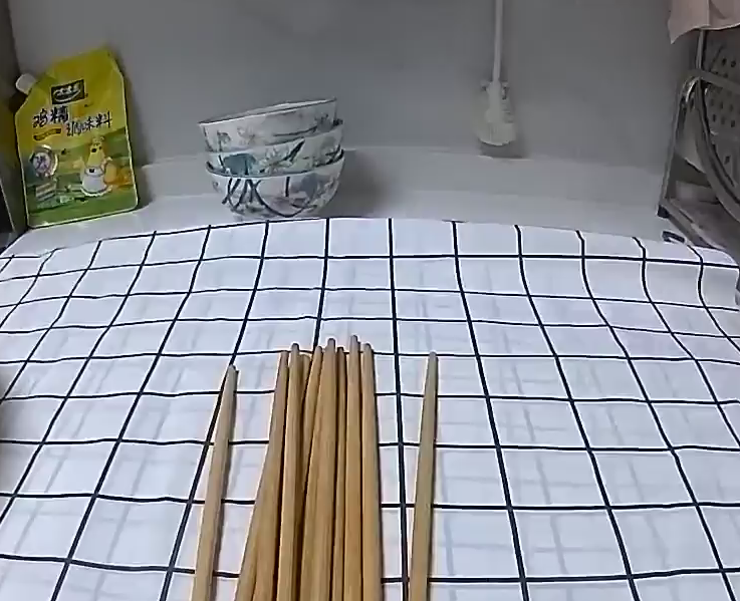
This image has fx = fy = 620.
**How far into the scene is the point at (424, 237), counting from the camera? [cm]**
45.4 centimeters.

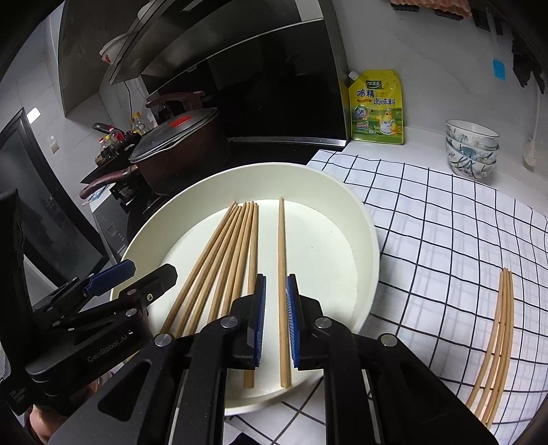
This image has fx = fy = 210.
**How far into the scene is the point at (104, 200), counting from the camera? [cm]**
71.1 centimeters.

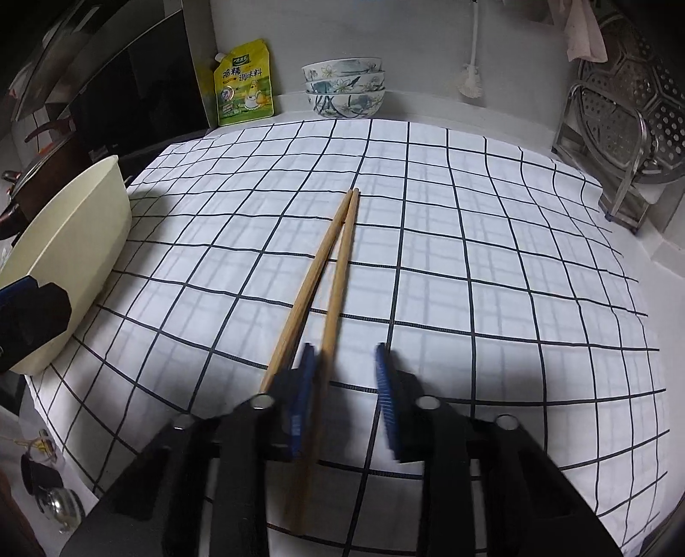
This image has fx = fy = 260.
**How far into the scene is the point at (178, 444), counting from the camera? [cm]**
5.3 centimeters.

